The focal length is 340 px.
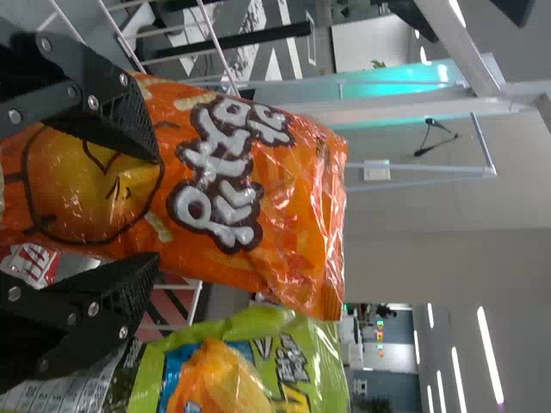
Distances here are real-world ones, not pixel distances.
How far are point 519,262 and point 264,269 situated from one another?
1570 mm

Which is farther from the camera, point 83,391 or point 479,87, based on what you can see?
point 479,87

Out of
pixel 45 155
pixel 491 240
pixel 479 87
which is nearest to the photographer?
pixel 45 155

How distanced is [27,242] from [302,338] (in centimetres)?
16.0

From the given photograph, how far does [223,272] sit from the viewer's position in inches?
7.52

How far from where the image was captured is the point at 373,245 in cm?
146.1

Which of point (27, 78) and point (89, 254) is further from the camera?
point (89, 254)

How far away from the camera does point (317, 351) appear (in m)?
0.186

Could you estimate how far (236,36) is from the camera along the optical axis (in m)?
1.681

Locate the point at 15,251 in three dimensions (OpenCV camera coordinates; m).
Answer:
(-0.163, 0.029, 0.207)

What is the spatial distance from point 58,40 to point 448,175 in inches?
57.19

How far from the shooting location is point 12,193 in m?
0.175

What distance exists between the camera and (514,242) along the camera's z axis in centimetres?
129.6

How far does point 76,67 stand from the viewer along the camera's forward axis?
125 millimetres

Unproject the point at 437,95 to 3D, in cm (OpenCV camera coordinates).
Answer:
(12.5, -8.6, 26.7)

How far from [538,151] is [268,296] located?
1.579 metres

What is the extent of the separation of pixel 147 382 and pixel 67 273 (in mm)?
144

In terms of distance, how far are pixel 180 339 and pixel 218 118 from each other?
0.438ft

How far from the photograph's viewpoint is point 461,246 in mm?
1374

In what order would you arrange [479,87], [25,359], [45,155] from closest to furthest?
1. [25,359]
2. [45,155]
3. [479,87]

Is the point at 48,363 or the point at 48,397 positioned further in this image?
the point at 48,397

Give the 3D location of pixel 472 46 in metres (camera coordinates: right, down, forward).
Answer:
(0.131, -0.108, 0.228)

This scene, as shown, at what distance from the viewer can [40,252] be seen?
0.222m
